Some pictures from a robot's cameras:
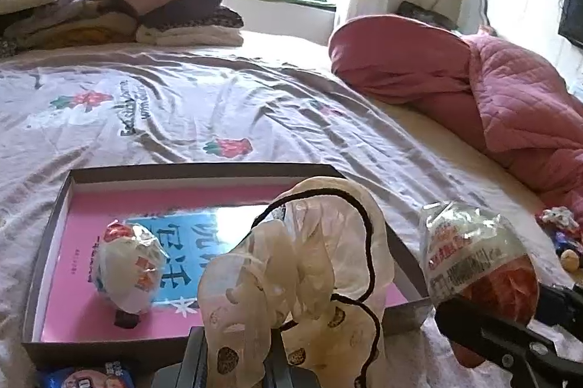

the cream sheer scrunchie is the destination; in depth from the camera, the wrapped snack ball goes closer
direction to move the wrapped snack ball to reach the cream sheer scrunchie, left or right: right
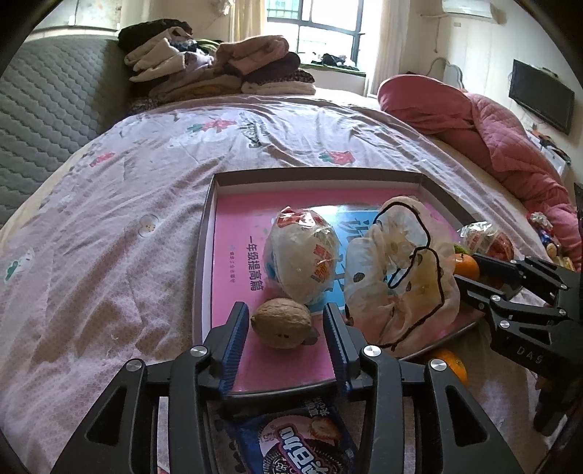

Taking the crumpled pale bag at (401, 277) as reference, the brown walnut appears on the left side in the photo.
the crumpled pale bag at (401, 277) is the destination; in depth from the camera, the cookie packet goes farther
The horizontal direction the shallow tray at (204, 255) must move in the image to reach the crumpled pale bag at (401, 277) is right.
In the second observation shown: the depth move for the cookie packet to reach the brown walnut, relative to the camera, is farther
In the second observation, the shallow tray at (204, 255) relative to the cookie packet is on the left.
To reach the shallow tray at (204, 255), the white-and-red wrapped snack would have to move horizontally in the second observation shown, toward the left.
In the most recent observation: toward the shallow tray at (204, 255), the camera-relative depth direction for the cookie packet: farther
